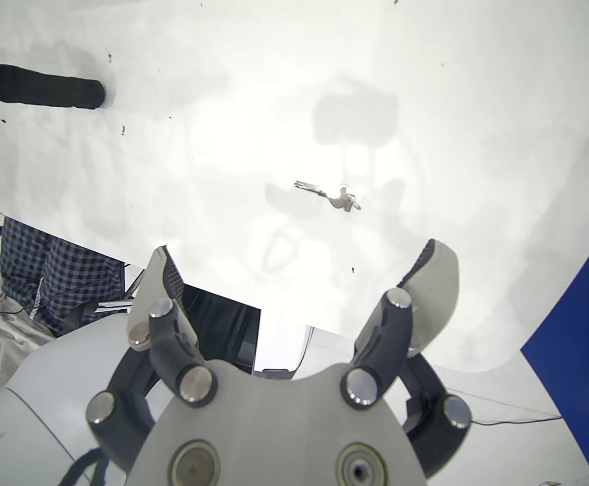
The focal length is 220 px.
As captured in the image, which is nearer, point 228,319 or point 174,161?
point 174,161

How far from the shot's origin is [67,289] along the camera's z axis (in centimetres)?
55.2

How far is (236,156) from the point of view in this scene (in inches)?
9.72

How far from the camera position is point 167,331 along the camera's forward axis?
74mm

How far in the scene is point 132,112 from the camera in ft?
0.855

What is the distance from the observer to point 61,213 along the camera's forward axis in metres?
0.372

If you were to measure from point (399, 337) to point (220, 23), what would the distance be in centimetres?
29.0

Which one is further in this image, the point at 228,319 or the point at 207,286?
the point at 228,319

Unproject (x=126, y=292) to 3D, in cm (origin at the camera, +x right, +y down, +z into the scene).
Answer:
(-56.7, 20.7, 75.2)

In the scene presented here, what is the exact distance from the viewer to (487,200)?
0.194m

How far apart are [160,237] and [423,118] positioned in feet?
1.164

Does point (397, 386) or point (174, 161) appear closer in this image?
point (174, 161)

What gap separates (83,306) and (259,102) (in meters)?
0.695

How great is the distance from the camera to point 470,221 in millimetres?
205

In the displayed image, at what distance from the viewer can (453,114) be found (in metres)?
0.179

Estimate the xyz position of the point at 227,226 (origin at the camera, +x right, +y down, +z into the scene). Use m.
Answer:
(-0.078, -0.009, 0.284)

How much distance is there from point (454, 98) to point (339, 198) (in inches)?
5.12

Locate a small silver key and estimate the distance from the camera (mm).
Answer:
(329, 196), 234 mm
